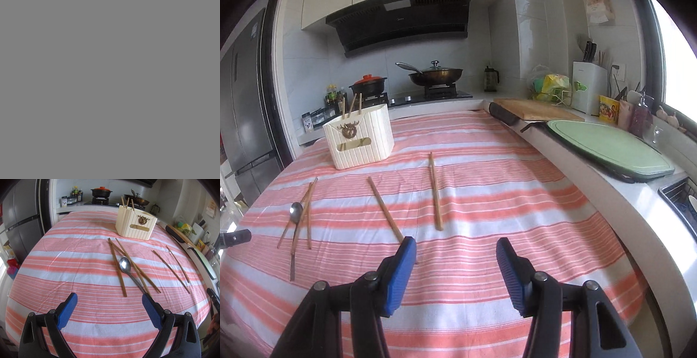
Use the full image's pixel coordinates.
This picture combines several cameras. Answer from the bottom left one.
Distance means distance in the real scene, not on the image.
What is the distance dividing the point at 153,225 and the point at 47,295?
0.44 metres

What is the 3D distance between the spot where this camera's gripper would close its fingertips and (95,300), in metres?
0.05

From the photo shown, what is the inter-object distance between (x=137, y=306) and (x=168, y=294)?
0.364 ft

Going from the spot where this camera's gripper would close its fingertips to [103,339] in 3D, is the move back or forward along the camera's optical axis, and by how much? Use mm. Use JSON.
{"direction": "back", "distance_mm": 18}

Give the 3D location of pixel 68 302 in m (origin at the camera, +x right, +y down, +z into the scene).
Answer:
(-0.047, 0.037, 0.085)

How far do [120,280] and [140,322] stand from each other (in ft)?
0.35

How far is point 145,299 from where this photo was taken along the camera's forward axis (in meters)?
0.10

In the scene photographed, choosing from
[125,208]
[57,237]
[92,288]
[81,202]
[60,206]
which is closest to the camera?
[92,288]

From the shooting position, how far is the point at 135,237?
0.35m

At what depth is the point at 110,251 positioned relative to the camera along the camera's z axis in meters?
0.27

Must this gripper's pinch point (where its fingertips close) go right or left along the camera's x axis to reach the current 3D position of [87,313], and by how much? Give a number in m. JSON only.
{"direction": "left", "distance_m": 0.040}

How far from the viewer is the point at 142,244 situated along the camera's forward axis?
1.072 ft

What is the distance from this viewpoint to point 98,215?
20.72 inches

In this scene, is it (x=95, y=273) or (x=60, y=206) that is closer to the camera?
(x=95, y=273)

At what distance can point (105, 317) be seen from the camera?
14.2cm

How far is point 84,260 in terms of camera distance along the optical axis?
22.5 cm

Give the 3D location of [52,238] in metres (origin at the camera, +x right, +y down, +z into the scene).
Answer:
(-0.234, -0.132, 0.278)

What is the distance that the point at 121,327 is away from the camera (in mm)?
130

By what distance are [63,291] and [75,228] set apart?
30.2 cm

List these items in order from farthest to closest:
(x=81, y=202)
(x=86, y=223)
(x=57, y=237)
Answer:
1. (x=81, y=202)
2. (x=86, y=223)
3. (x=57, y=237)

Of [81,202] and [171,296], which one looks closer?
[171,296]

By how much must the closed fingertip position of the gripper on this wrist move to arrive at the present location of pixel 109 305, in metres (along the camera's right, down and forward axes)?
(0.000, 0.036, 0.028)

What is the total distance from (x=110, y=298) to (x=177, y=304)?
0.20m

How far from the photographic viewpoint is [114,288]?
0.18 meters

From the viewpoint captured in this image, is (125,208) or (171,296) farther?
(125,208)

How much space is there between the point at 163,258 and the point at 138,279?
18.5 cm
